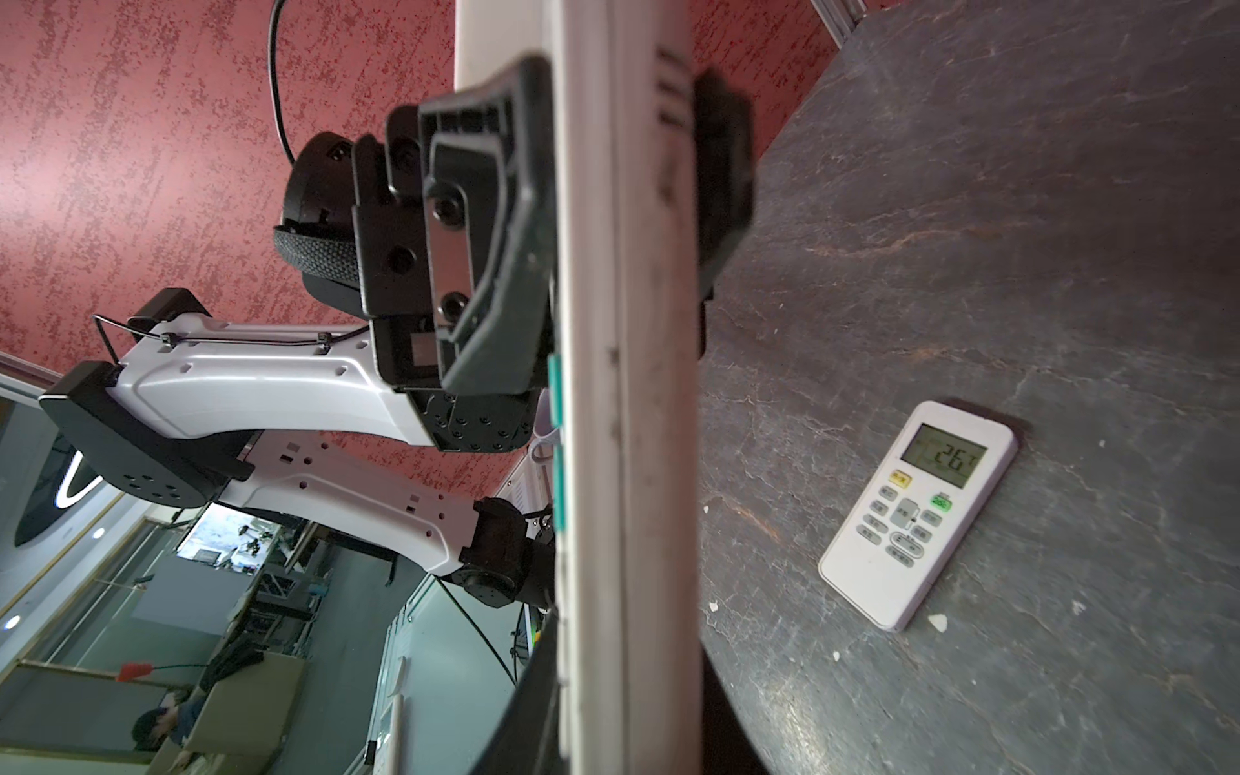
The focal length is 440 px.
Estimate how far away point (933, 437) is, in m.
0.275
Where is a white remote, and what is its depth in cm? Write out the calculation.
Location: (949, 456)
Endpoints: (854, 605), (975, 415)
Apparent size = sqrt((975 - 854)**2 + (605 - 415)**2) = 225 px
True size ~ 13.0 cm
Depth = focal length * true size / apparent size = 440 * 13.0 / 225 = 25.4 cm
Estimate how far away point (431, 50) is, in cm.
53.3
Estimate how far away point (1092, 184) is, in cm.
28.5
